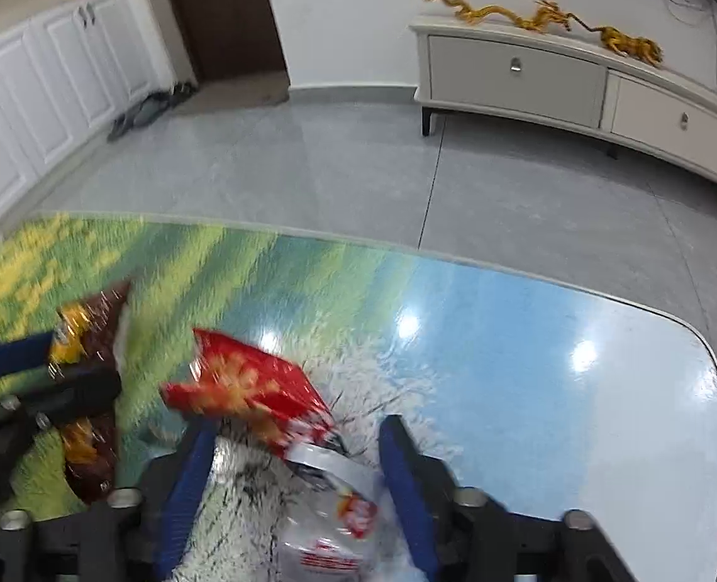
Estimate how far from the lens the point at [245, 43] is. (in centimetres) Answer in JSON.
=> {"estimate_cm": 191.9}
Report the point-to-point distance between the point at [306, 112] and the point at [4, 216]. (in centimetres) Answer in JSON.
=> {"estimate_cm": 150.8}
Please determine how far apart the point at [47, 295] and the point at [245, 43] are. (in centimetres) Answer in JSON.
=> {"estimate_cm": 231.8}
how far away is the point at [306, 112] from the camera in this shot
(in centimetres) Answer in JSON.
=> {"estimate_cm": 152.6}
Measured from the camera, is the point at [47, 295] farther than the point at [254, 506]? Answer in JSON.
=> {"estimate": true}
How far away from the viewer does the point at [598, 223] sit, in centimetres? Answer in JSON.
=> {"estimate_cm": 93.2}
